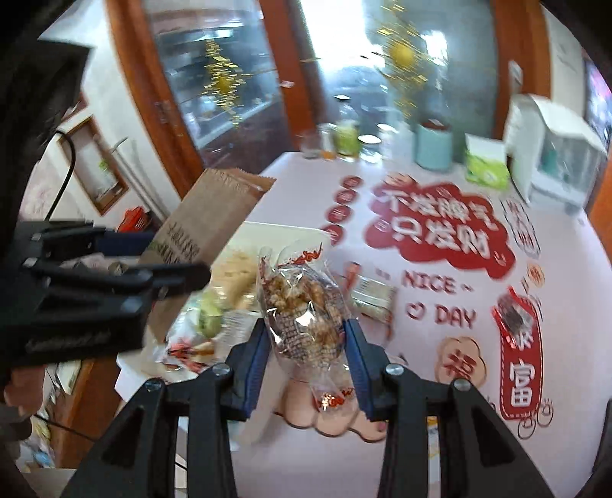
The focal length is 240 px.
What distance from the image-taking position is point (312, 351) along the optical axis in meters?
0.108

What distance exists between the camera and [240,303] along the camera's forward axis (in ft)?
1.115

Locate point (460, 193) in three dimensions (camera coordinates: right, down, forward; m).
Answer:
(0.379, -0.172, 0.469)

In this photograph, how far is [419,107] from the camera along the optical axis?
1.692ft

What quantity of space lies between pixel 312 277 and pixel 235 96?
903mm

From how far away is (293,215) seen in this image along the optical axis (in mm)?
514

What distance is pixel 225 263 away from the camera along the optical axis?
0.357 m

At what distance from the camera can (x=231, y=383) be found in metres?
0.075

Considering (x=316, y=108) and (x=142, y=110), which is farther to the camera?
(x=142, y=110)

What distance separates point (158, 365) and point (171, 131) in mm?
1099

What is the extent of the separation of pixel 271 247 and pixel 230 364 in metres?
0.329

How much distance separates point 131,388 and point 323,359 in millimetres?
412

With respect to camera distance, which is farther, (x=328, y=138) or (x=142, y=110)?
(x=142, y=110)

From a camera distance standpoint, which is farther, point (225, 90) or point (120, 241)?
point (225, 90)

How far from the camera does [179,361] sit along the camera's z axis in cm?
26.9

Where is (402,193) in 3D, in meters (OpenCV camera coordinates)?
(0.226, -0.165, 0.501)

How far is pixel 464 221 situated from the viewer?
408 mm

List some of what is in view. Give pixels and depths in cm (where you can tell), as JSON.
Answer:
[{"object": "small cracker packet", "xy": [372, 295], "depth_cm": 32.9}, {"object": "dark dried-fruit packet", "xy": [513, 318]}, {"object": "tray", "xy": [283, 229], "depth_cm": 36.1}, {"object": "teal canister", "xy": [431, 148], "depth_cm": 49.9}]
